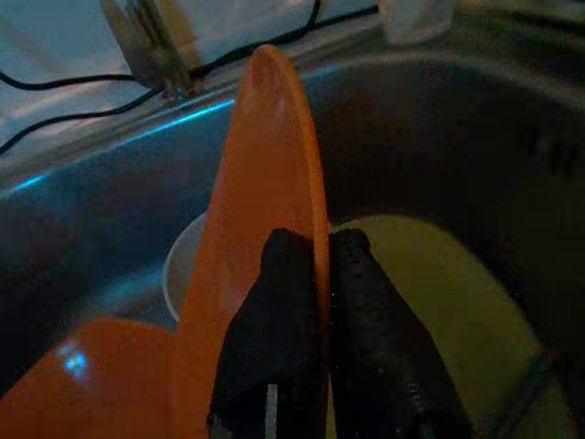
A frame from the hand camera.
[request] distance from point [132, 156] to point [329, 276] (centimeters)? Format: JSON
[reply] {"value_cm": 32.4}
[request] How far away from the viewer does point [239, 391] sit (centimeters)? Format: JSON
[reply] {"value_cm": 5.6}
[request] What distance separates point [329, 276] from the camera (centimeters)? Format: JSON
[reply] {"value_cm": 7.7}
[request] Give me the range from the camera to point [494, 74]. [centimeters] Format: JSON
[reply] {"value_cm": 21.9}
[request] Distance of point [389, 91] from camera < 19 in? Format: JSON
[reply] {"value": true}
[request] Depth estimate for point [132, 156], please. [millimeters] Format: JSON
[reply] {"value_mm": 350}
